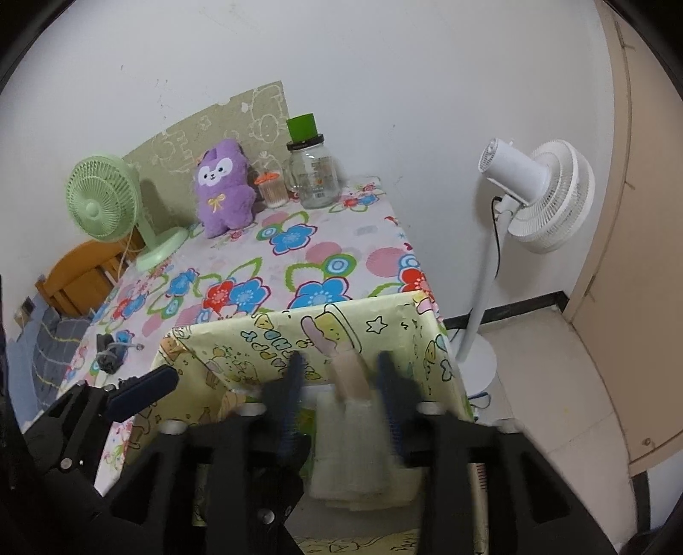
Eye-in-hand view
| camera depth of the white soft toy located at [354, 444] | 15.3 centimetres |
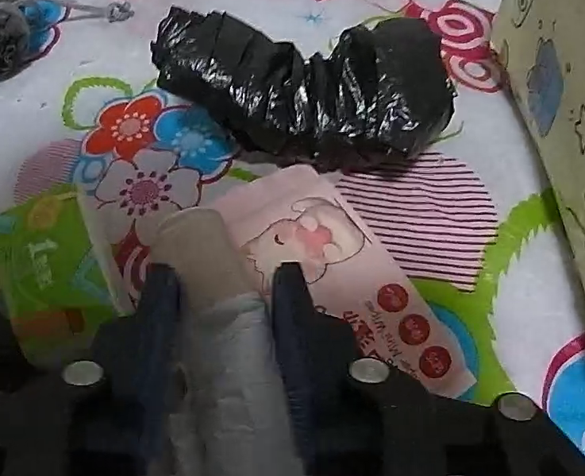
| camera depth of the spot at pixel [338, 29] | 22.3 centimetres |
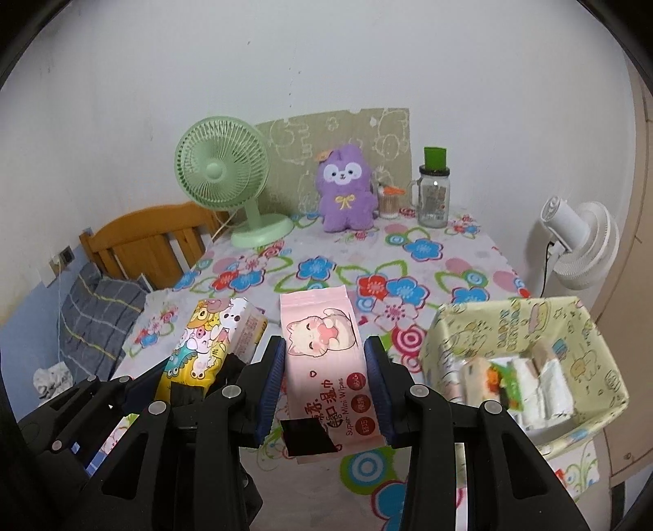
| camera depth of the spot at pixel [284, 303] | 14.1 centimetres |
